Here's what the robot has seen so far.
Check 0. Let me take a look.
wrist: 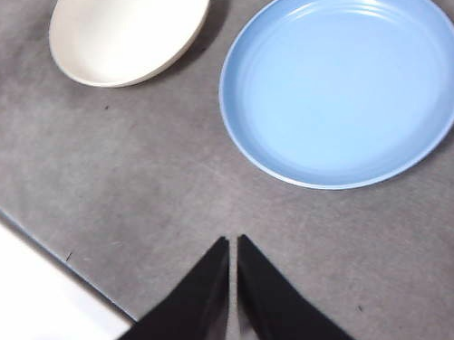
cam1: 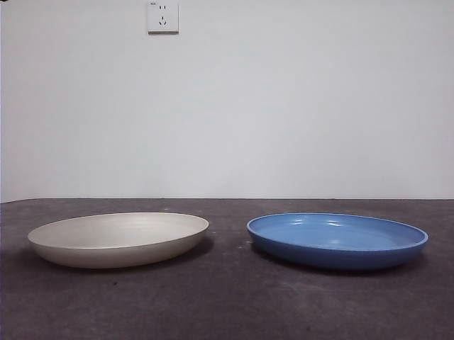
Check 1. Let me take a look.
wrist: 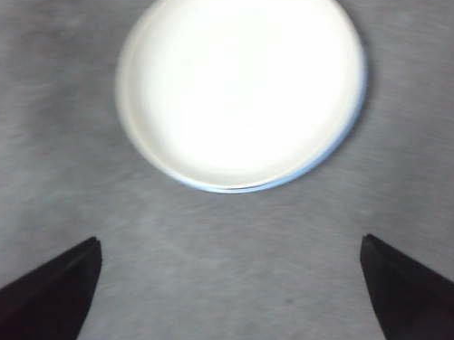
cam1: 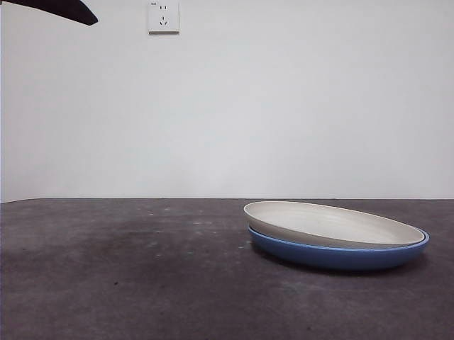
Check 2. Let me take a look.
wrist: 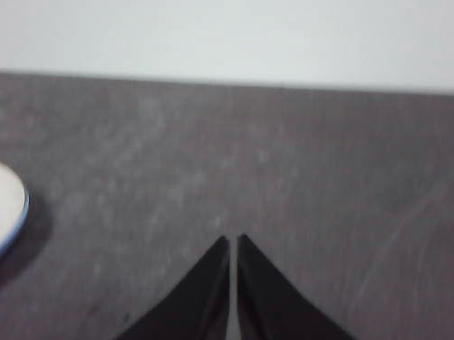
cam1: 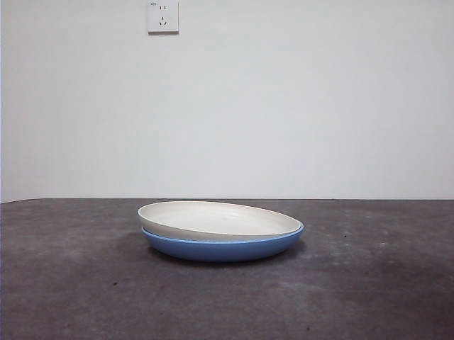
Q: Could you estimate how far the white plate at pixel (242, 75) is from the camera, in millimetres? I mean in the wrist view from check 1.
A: about 374 mm
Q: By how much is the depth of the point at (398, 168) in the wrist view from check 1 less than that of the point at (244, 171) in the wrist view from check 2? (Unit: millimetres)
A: 123 mm
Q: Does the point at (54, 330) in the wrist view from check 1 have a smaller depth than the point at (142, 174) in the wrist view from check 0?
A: yes
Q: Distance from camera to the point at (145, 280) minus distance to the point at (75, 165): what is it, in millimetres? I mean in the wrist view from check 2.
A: about -153 mm
